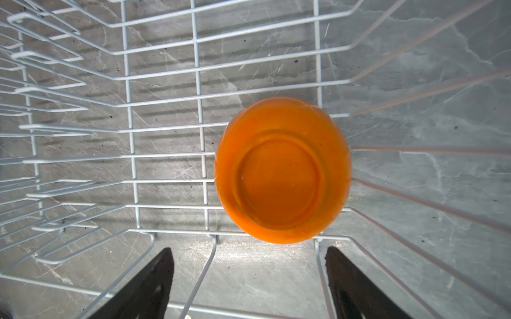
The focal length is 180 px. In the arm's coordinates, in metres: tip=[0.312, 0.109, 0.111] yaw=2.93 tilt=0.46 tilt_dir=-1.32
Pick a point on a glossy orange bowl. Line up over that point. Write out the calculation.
Glossy orange bowl: pixel (283, 161)
Spot straight below the gripper: (255, 233)
Gap right in the image ≈ 0.018 m
Gap up in the image ≈ 0.046 m
Image right, in the arm's axes = (cos(yaw), sin(yaw)) = (cos(2.93), sin(2.93)) = (-0.978, 0.210)
Image up, in the arm's axes = (-sin(yaw), cos(yaw)) = (-0.210, -0.978)
Move = gap right · image right + gap up · image up = 0.018 · (-0.978, 0.210) + 0.046 · (-0.210, -0.978) = (-0.027, -0.041) m
Goal = tip + move = (0.312, 0.109) + (-0.027, -0.041) = (0.285, 0.068) m
Length of the move = √((-0.027)² + (-0.041)²) = 0.049 m
Lined up before the move (within 0.02 m)? 0.049 ≥ 0.02, so no
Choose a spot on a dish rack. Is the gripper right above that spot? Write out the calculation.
Dish rack: pixel (40, 32)
Spot straight below the gripper: (255, 233)
Gap right in the image ≈ -0.302 m
Gap up in the image ≈ 0.195 m
Image right, in the arm's axes = (cos(yaw), sin(yaw)) = (cos(2.93), sin(2.93)) = (-0.978, 0.210)
Image up, in the arm's axes = (-sin(yaw), cos(yaw)) = (-0.210, -0.978)
Move = gap right · image right + gap up · image up = -0.302 · (-0.978, 0.210) + 0.195 · (-0.210, -0.978) = (0.254, -0.254) m
Goal = tip + move = (0.312, 0.109) + (0.254, -0.254) = (0.566, -0.145) m
Length of the move = √(0.254² + (-0.254)²) = 0.359 m
Lined up (within 0.02 m)? 0.359 ≥ 0.02, so no
